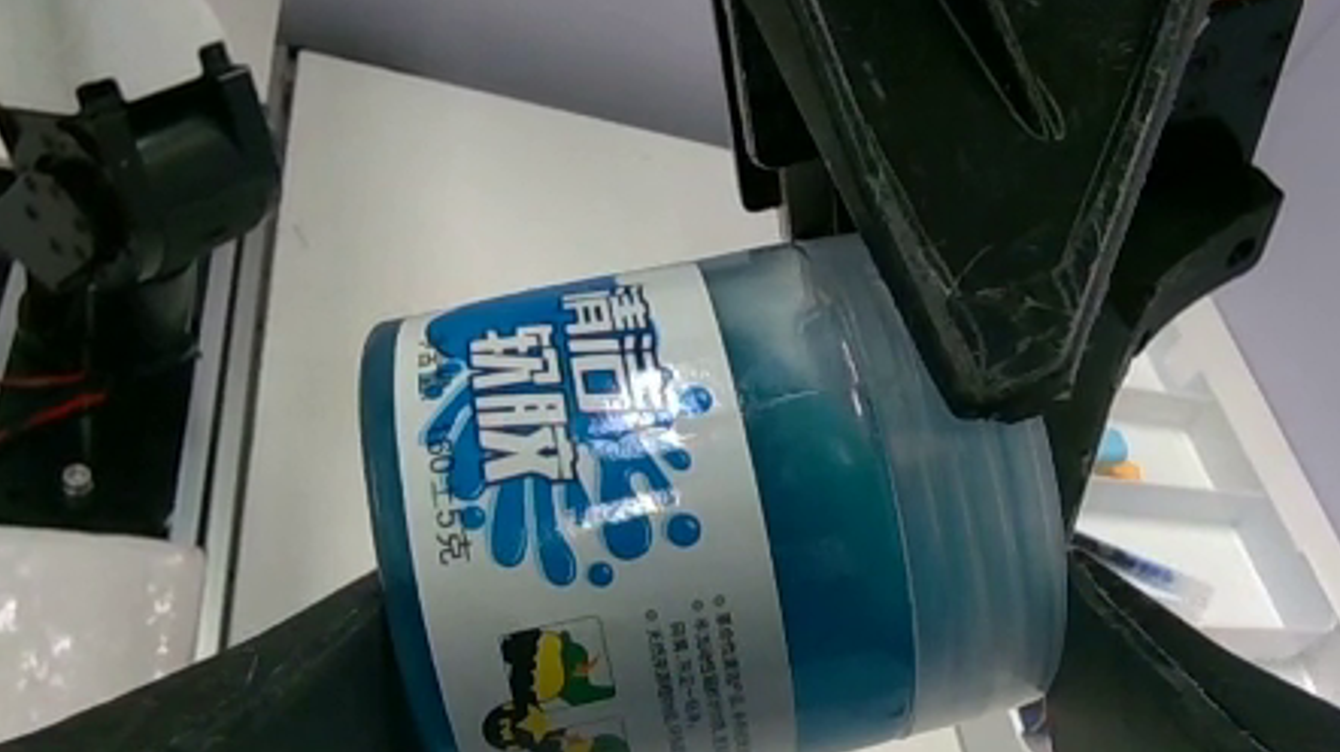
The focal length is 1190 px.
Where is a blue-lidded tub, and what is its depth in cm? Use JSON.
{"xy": [698, 538], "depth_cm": 11.8}
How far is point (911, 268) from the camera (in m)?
0.12
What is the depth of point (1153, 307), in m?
0.22
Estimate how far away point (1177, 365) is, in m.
0.84
